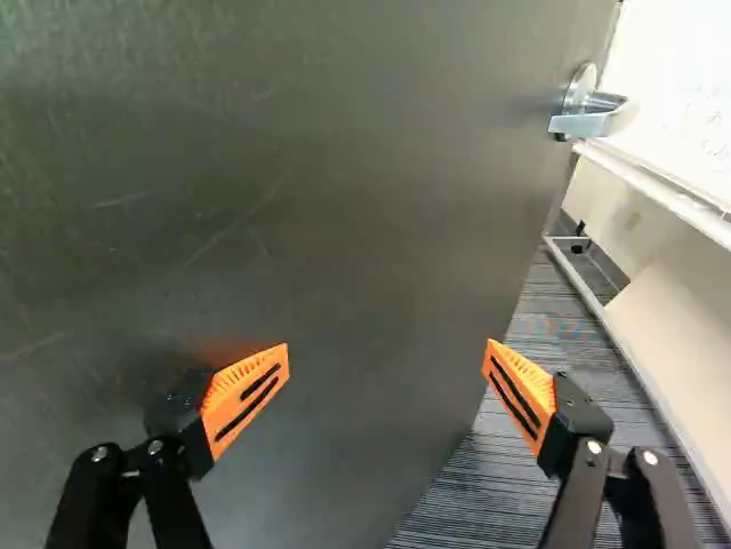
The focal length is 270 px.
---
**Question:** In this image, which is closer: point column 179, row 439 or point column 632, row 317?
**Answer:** point column 179, row 439

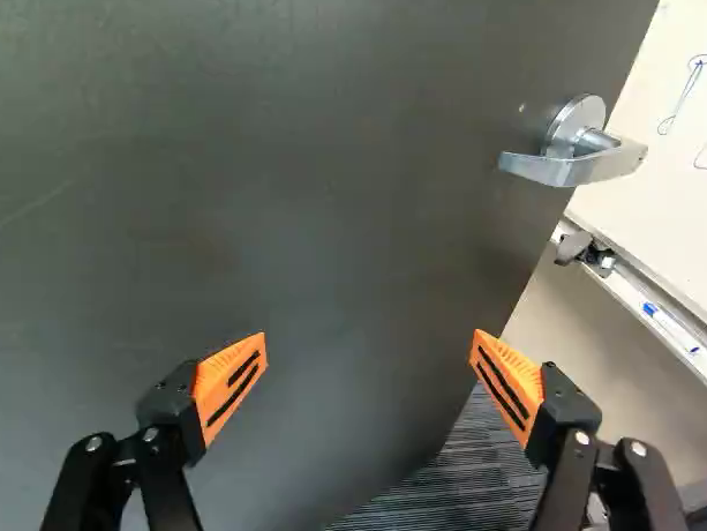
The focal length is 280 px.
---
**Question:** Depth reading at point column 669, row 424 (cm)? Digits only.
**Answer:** 59.8

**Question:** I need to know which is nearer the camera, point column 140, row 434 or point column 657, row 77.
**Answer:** point column 140, row 434

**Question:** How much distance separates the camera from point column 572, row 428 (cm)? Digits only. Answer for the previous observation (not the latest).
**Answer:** 10.7

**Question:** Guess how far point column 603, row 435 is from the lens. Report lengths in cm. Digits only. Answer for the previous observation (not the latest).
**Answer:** 10.8

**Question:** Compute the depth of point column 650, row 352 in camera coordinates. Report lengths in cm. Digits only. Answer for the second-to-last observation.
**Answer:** 104.1

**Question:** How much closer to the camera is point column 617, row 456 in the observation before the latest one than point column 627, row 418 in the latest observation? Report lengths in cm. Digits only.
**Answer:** 59.7

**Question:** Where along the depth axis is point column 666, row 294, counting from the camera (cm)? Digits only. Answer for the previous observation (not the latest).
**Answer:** 101.2

